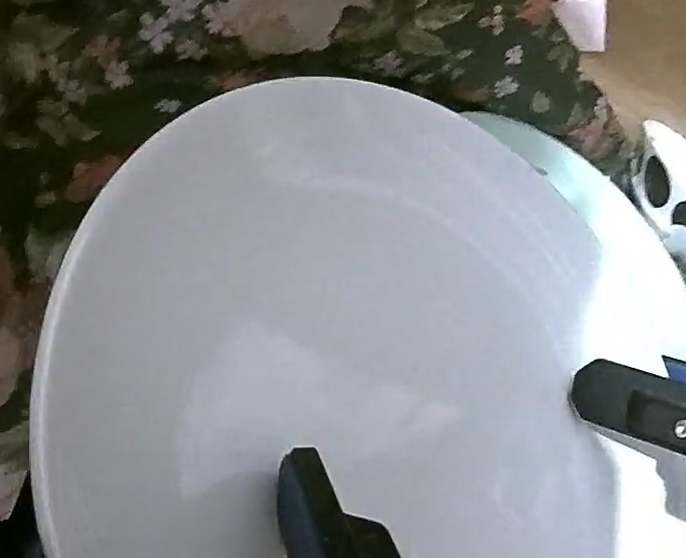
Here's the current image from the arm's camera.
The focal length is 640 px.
(1) What's the z-distance of the surface at 179,176 from the camera?
(A) 274 millimetres (B) 133 millimetres (C) 564 millimetres (D) 64 millimetres
Solution: B
(2) How far off is the surface at 663,238 from whoever took this picture?
(A) 73 millimetres (B) 129 millimetres (C) 407 millimetres (D) 229 millimetres
Solution: C
(3) Estimate the distance between the camera and the surface at 330,463.
(A) 138 millimetres (B) 413 millimetres (C) 239 millimetres
Solution: A
(4) How far into the scene is the surface at 460,59, counting from the camera?
(A) 195 millimetres (B) 133 millimetres (C) 286 millimetres
Solution: C
(5) What depth does the camera see the surface at 257,376 at?
(A) 137 millimetres (B) 75 millimetres
Solution: A
(6) How far is the surface at 496,18 from me, looking through this camera?
(A) 132 millimetres (B) 276 millimetres (C) 63 millimetres
Solution: B
